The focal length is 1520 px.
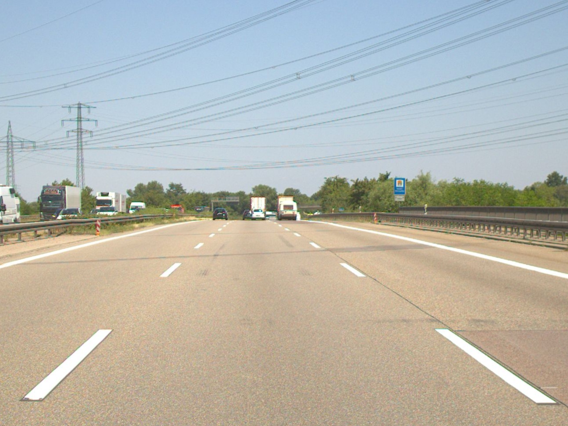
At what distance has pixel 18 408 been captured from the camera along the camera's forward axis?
1100 centimetres

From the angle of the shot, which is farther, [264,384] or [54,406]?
[264,384]

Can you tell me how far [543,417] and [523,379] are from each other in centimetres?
217

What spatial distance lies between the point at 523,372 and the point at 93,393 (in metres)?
3.93

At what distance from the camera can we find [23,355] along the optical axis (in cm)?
1465

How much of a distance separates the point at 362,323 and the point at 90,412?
7897mm

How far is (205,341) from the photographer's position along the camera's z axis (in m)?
16.1

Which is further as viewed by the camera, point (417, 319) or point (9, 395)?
point (417, 319)

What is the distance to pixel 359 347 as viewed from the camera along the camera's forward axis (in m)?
15.6

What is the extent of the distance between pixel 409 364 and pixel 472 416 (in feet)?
11.1

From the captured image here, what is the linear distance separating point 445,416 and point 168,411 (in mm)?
1995

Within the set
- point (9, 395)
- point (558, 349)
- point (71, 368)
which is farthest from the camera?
point (558, 349)

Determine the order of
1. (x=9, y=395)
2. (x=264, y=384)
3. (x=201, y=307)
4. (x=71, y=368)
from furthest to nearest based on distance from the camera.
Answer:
(x=201, y=307), (x=71, y=368), (x=264, y=384), (x=9, y=395)

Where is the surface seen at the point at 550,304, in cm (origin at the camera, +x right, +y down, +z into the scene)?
(380, 129, 2166)

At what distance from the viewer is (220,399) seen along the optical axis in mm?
11675

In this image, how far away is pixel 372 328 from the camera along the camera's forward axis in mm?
17777

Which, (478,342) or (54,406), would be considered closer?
(54,406)

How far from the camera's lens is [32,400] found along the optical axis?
1141 centimetres

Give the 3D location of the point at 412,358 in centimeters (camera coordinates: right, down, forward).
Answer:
(124, 139, 1463)

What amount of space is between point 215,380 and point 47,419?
2453mm

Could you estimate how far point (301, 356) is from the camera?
1455 centimetres

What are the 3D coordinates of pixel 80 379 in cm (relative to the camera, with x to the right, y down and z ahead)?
(-170, 138, 1266)

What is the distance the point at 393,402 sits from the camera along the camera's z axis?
11.5m
